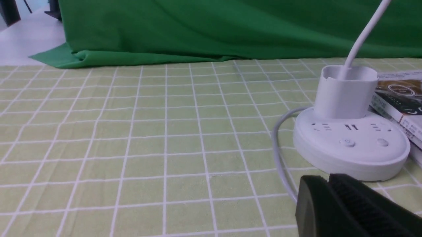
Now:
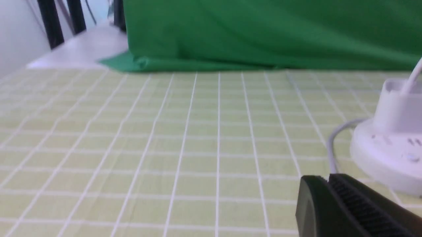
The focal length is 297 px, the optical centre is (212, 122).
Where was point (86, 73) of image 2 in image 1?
[17, 71]
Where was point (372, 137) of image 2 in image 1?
[313, 124]
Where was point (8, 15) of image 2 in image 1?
out of view
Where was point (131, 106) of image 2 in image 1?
[70, 106]
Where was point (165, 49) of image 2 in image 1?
[106, 42]
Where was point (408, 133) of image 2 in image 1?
[346, 118]
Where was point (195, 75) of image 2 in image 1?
[141, 69]
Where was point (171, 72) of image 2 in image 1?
[115, 66]
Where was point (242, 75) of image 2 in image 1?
[189, 67]
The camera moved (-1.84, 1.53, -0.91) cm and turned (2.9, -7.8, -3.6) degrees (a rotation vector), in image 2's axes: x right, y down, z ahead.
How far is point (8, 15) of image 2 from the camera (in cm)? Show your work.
In image 1: out of view, so can't triangulate
Estimated depth ≈ 197.9 cm
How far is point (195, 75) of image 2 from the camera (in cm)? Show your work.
In image 1: (141, 69)
Lens distortion: small
With the camera's turn undone = (141, 69) rotated by (-2.9, 7.8, 3.6) degrees = (186, 82)
Disparity in x = 186 − 195 = -9 px, too small to triangulate
Estimated depth ≈ 62.0 cm
